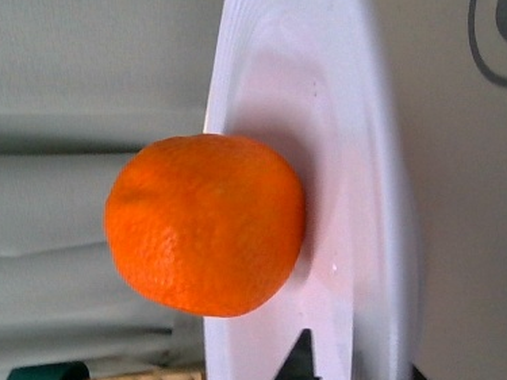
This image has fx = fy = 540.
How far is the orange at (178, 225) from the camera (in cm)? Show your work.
True size ≈ 6.3 cm
Edge pixels: (104, 225), (304, 225)
Apparent size = 304 − 104 = 200 px
Depth = focal length × true size / apparent size = 540 × 6.3 / 200 = 17.0 cm
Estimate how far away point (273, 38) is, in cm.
18.6
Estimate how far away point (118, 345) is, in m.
0.620
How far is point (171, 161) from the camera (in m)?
0.165
